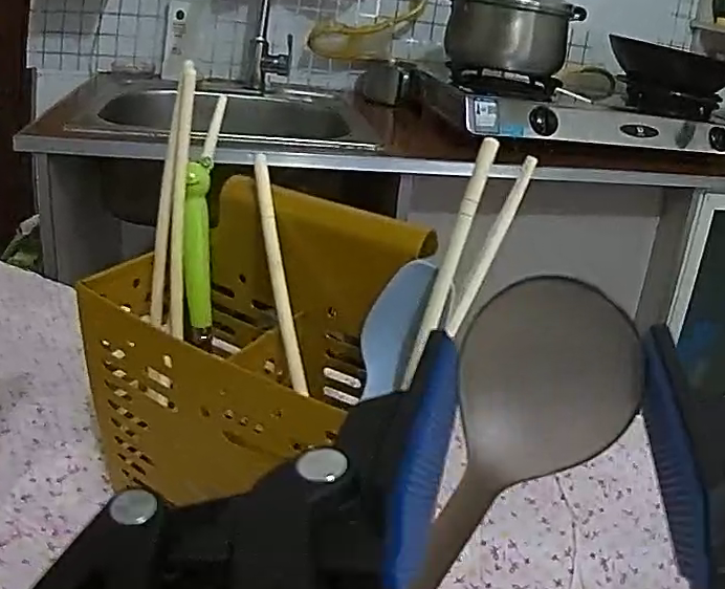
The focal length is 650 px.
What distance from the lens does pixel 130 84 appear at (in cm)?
124.1

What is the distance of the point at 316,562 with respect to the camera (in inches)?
2.83

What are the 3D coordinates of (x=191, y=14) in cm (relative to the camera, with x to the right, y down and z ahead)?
(-40.0, -57.3, 127.4)

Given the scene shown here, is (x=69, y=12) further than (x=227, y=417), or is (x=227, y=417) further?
(x=69, y=12)

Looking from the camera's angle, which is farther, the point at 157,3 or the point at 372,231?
the point at 157,3

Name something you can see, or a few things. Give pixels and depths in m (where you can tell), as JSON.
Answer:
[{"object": "basket", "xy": [196, 411], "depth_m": 0.246}, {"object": "light blue spoon", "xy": [395, 314], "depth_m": 0.251}, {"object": "grey spoon", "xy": [460, 524]}]

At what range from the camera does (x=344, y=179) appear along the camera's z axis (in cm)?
106.8

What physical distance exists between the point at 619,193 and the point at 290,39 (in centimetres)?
78.3

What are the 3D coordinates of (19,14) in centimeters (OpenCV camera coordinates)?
(-85.4, -58.0, 126.4)

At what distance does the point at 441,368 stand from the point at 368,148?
2.984 feet

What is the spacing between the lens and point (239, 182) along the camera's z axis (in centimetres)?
30.1

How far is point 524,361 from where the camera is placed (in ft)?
0.392

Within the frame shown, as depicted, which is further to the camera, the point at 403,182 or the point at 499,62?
the point at 499,62

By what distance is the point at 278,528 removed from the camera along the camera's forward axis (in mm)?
76

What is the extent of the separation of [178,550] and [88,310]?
0.691 feet

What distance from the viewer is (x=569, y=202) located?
1.133 m

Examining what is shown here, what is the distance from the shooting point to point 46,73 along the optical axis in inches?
52.63

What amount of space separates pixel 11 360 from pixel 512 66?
1009 millimetres
